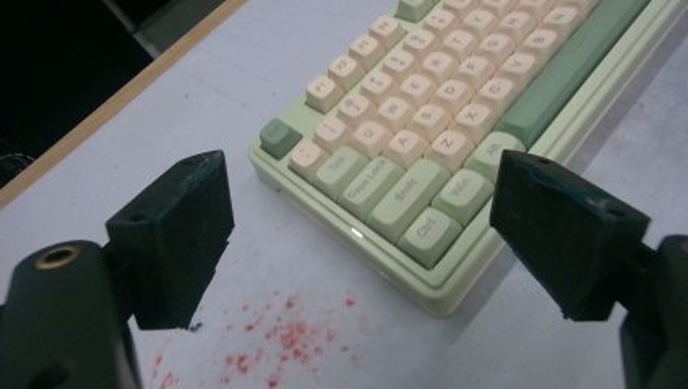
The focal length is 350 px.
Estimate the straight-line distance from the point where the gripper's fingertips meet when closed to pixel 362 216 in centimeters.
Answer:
5.6

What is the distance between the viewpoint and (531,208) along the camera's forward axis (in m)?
0.09

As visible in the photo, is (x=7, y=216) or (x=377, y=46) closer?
(x=377, y=46)

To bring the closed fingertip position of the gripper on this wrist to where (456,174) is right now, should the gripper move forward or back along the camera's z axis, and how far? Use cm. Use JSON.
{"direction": "forward", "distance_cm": 4.5}

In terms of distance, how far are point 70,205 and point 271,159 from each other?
219mm

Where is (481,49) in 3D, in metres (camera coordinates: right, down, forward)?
(0.072, -0.077, 0.186)

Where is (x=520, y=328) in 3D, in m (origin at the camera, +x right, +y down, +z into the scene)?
(0.070, 0.053, 0.139)

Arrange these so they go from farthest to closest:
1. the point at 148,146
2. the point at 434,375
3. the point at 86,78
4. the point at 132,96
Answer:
the point at 86,78
the point at 132,96
the point at 148,146
the point at 434,375

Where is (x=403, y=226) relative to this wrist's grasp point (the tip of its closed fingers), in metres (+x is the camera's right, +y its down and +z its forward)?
(0.020, 0.018, 0.043)

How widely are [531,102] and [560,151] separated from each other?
26 millimetres

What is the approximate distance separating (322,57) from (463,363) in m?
0.24

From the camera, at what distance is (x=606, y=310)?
7.4 centimetres

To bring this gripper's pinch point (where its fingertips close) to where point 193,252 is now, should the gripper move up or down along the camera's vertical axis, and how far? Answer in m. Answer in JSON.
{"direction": "down", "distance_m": 0.018}

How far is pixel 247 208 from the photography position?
22.6 centimetres

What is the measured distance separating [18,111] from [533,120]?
1.80 m

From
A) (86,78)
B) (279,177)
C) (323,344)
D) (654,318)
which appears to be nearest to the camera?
(654,318)

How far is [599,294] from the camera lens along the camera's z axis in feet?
0.24

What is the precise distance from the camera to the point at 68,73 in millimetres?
1349

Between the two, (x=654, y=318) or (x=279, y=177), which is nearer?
(x=654, y=318)

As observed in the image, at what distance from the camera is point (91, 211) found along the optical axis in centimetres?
28.3

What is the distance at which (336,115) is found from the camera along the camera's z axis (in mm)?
200

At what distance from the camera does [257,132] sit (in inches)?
10.44

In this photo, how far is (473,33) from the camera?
197mm

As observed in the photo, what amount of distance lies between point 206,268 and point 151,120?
296mm

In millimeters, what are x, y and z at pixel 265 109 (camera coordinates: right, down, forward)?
(-62, -68, 277)

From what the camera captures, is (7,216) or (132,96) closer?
(7,216)
